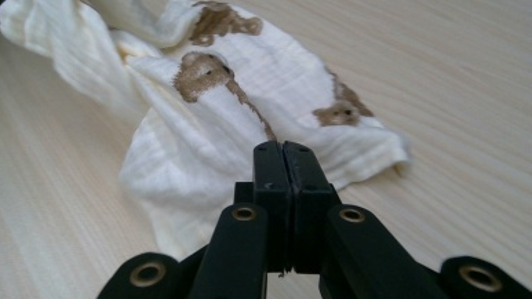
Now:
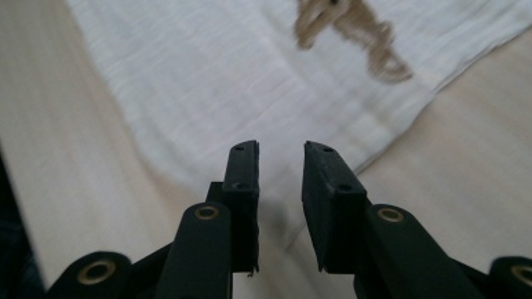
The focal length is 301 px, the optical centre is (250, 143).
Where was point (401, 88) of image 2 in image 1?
hidden
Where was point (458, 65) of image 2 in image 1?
hidden
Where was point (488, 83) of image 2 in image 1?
hidden
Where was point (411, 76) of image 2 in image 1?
hidden
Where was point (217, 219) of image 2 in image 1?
on the gripper
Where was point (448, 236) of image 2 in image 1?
out of view
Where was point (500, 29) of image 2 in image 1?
hidden
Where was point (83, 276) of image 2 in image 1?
on the gripper
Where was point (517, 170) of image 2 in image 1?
out of view
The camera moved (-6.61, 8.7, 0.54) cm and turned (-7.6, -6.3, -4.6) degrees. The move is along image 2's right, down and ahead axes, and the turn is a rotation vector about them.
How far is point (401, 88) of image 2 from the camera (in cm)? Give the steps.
Same point in image 1: hidden, so can't triangulate
Estimated depth ≈ 15.7 cm
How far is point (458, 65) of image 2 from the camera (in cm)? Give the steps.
Same point in image 1: hidden, so can't triangulate
Estimated depth ≈ 16.1 cm
